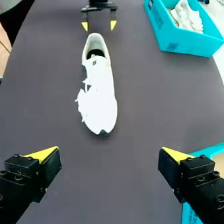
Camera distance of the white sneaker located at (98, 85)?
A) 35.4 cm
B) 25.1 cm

A

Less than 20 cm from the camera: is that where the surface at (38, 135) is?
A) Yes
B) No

B

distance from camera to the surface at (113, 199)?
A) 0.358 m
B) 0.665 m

A

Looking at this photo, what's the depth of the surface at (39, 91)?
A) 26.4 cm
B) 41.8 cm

B

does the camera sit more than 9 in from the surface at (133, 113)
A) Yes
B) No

A

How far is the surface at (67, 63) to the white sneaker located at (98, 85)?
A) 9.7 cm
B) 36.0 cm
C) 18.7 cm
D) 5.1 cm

C

